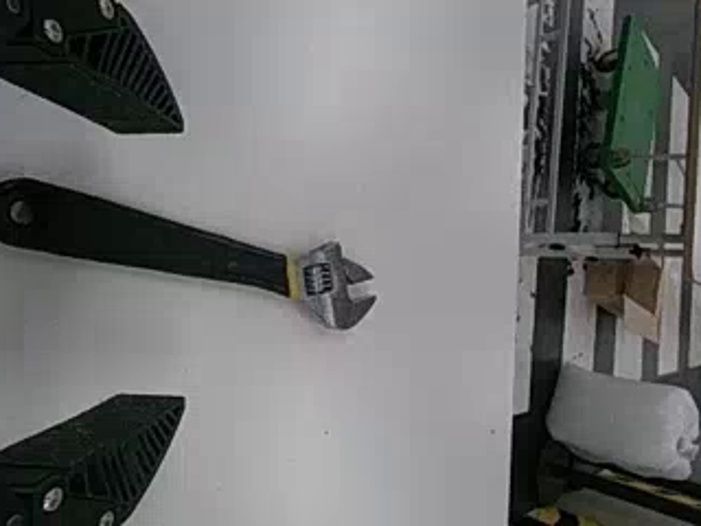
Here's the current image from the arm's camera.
Question: How far is the green wheeled platform at (636, 117) located from the spot at (432, 141)? (Unit: feet) Just the number.
Answer: 8.2

Question: What's the depth of the green wheeled platform at (636, 117) in this frame? (Unit: feet) Just the number.
Answer: 7.6

Question: Can you tell how far the spot at (432, 141) is from the camera? (Unit: feet) Just the number.
Answer: 1.1

Question: For this image, determine the depth of the spot at (638, 224). (Unit: feet) Just the number.
Answer: 8.5

Question: Could you estimate how far the spot at (629, 478) is from the camera? (Unit: feet) Just the number.
Answer: 7.1

Question: Estimate the camera's range to the spot at (537, 421). (Unit: feet) Just the number.
Answer: 6.9

Question: how far away is the spot at (537, 421) from the spot at (629, 478)
(Unit: feet) Just the number.
Answer: 1.8

